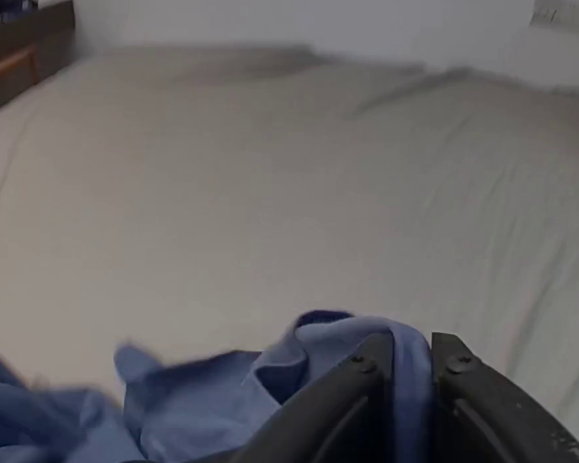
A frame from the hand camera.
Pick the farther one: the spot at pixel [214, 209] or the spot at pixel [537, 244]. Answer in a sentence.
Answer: The more distant is the spot at pixel [214, 209].
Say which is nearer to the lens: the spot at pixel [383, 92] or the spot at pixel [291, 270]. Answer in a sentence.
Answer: Pretty sure it's the spot at pixel [291, 270].
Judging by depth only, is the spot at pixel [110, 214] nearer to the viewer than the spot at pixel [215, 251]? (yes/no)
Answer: No.
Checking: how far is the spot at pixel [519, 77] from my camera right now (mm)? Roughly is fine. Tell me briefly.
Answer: 952 millimetres.
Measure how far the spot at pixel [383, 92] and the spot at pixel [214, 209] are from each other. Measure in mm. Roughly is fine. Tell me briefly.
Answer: roughly 567 millimetres
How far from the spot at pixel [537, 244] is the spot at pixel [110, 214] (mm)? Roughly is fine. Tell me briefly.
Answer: ~669 millimetres
